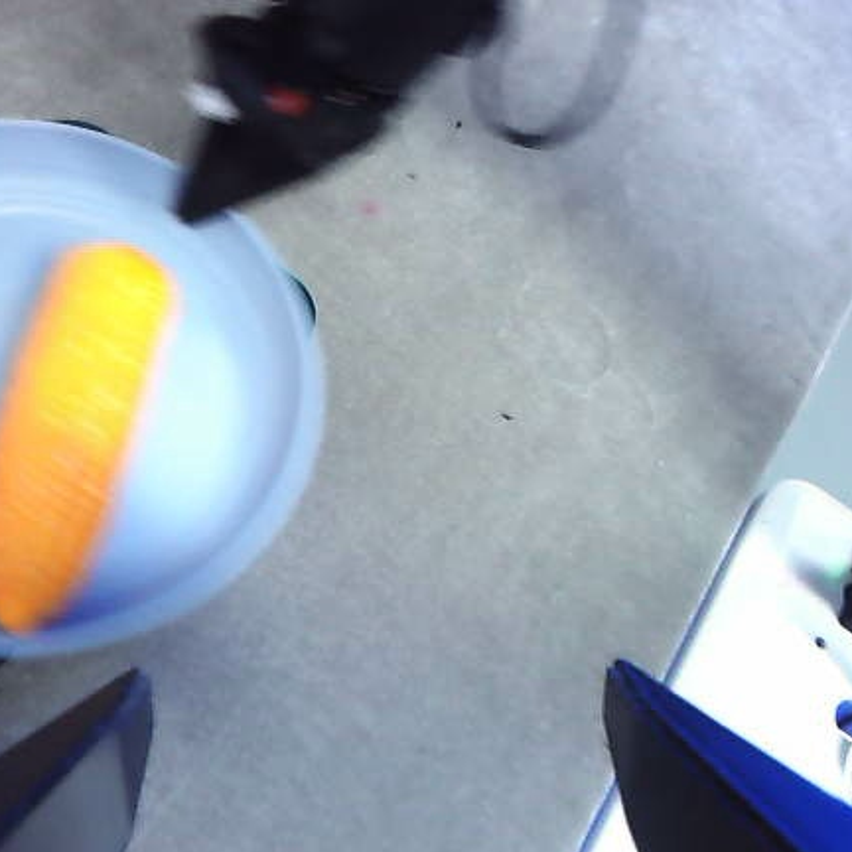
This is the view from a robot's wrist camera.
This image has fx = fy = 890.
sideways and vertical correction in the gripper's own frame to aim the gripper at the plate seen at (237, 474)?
left: 60 millimeters; down: 57 millimeters

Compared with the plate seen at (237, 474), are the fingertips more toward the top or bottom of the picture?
bottom

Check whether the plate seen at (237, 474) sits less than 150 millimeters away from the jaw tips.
nope

